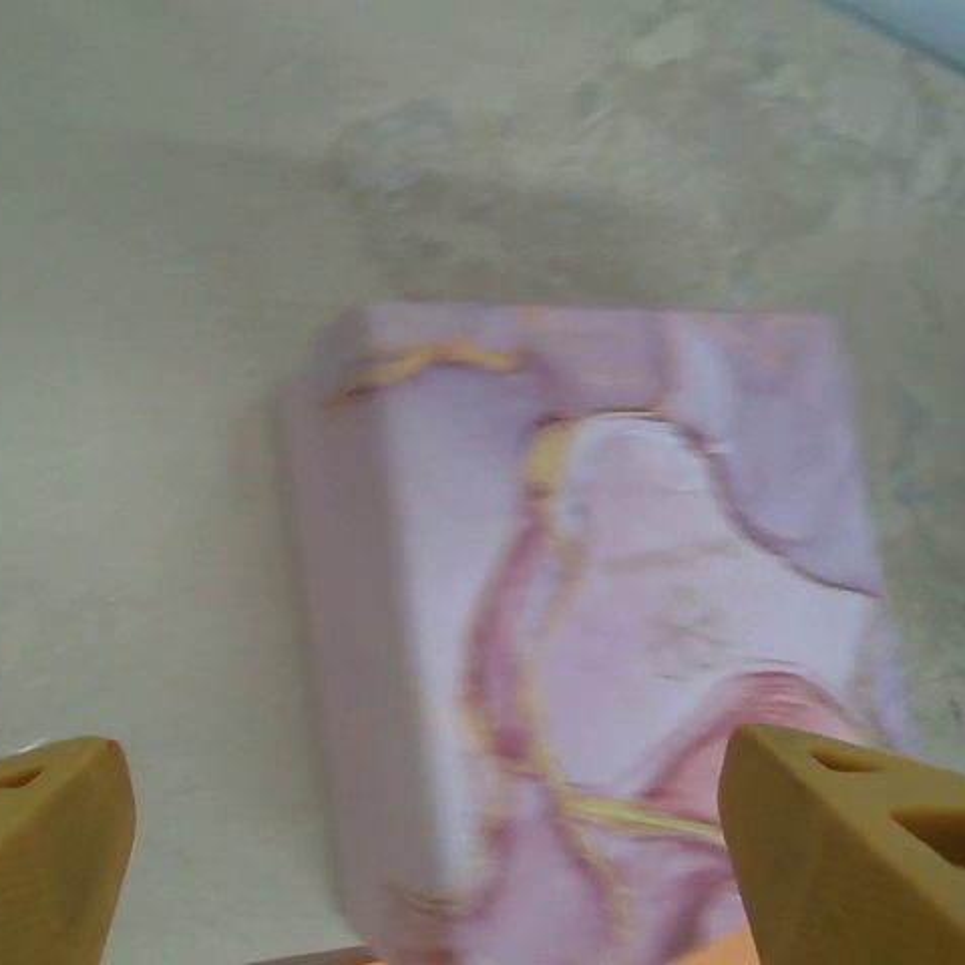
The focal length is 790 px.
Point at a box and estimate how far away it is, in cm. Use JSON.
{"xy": [620, 602], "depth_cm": 17.7}
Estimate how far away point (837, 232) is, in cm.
35.0
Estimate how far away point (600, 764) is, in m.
0.168
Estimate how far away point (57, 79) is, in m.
0.206
